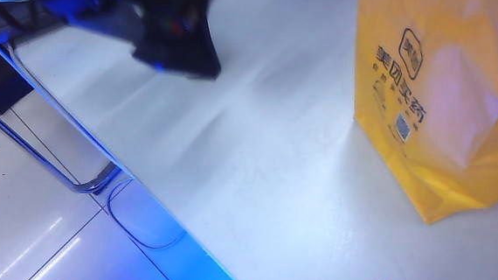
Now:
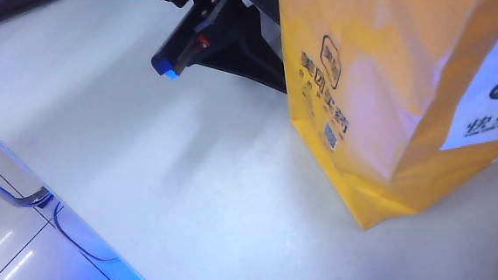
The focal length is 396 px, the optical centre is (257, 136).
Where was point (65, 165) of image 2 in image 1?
[141, 148]
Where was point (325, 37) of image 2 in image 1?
[406, 30]
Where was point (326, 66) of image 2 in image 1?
[404, 58]
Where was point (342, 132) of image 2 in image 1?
[418, 122]
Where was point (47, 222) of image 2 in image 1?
[101, 209]
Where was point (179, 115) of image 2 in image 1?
[246, 106]
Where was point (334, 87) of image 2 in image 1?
[412, 78]
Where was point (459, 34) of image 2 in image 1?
out of view
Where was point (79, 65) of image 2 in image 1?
hidden
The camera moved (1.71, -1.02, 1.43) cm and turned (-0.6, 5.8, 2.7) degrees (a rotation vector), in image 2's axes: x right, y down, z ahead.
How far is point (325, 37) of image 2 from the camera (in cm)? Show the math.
In image 1: (406, 30)
Lens distortion: small
Corrected for the turn = (406, 30) rotated by (0.6, -5.8, -2.7) degrees = (357, 23)
Disparity in x = 357 − 325 = 32 px
Pixels from centre = 357 − 257 = 100 px
Depth = (focal length × move right − pixels from centre × move ahead) ÷ disparity = (396 × 1.71 − 100 × 1.43) ÷ 32 = (677.16 − 143) ÷ 32 = 534.16 ÷ 32 = 16.7 cm
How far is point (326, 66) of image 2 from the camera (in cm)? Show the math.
In image 1: (404, 58)
Lens distortion: small
Corrected for the turn = (404, 58) rotated by (0.6, -5.8, -2.7) degrees = (356, 50)
Disparity in x = 356 − 326 = 30 px
Pixels from centre = 356 − 257 = 99 px
Depth = (focal length × move right − pixels from centre × move ahead) ÷ disparity = (396 × 1.71 − 99 × 1.43) ÷ 30 = (677.16 − 141.57) ÷ 30 = 535.59 ÷ 30 = 17.9 cm
